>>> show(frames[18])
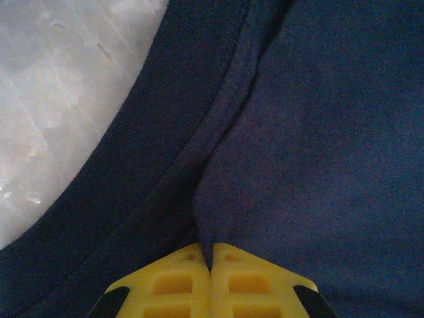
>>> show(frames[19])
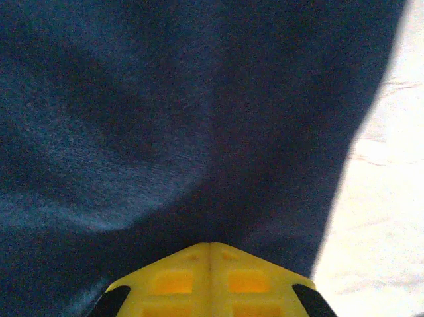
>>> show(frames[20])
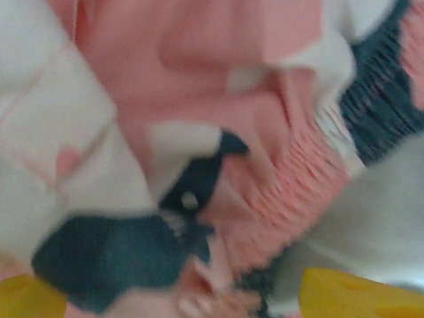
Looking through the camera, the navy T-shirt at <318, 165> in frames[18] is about 10 cm away.
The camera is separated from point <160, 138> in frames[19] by 10 cm.
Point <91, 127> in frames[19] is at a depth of 9 cm.
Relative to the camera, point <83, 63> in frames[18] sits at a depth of 7 cm.
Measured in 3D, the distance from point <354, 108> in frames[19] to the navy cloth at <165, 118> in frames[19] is 8 cm.
